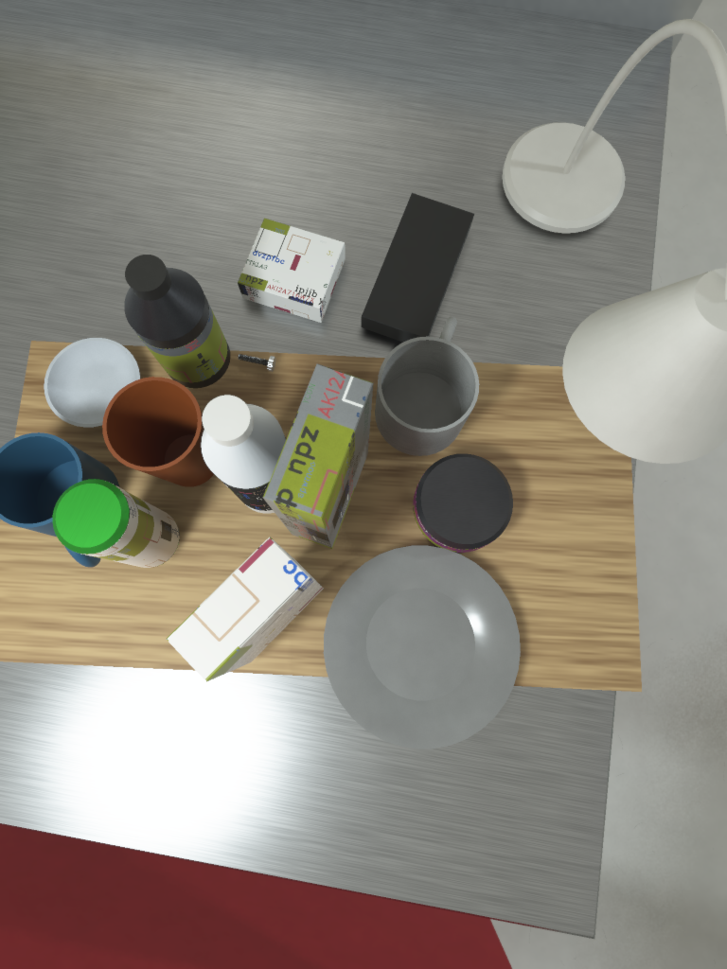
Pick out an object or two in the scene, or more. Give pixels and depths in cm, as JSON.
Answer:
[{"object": "mug", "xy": [425, 393], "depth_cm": 58.4}]

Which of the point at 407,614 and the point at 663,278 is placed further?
the point at 663,278

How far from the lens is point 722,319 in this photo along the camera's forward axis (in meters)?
0.323

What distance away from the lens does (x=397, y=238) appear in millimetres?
596

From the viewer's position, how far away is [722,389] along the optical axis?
351mm

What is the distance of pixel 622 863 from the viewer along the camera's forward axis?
1215mm

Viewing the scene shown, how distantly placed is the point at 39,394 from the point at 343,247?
0.321 m

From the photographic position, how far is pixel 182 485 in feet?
1.845

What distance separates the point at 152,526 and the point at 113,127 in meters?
0.451

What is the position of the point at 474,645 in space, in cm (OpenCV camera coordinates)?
(9.7, 14.1, 53.7)

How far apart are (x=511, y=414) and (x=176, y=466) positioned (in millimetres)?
311

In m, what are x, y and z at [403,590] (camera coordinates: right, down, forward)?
(0.036, 0.094, 0.546)

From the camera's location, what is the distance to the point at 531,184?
0.617m

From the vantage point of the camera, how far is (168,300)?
465mm

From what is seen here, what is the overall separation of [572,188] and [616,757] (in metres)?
1.109

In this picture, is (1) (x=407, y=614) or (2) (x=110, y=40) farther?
(2) (x=110, y=40)

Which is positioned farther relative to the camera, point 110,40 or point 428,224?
point 110,40

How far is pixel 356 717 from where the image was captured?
1.684 feet
